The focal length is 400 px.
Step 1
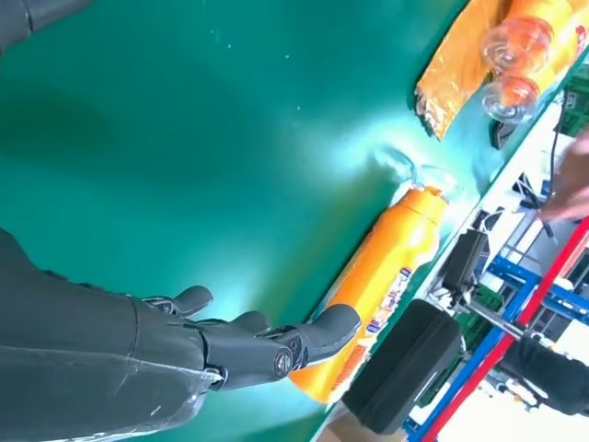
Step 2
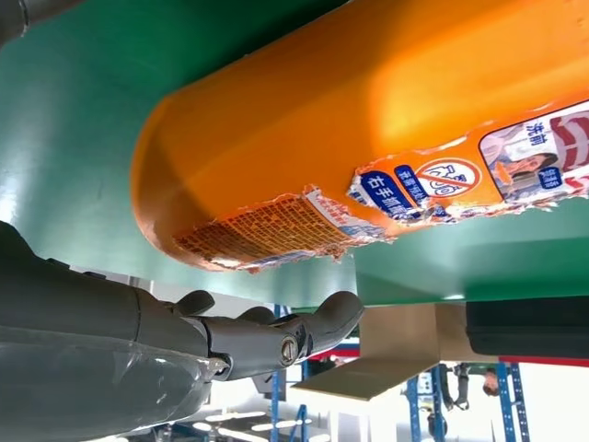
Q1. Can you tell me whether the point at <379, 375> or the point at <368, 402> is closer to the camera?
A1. point at <368, 402>

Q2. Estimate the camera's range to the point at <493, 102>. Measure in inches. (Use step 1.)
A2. 19.3

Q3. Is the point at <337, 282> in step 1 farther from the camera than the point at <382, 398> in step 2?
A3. no

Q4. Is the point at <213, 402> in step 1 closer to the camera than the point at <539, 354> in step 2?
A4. yes

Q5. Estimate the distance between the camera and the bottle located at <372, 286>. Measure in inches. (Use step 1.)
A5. 16.9

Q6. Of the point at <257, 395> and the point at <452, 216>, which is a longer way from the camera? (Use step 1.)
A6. point at <452, 216>

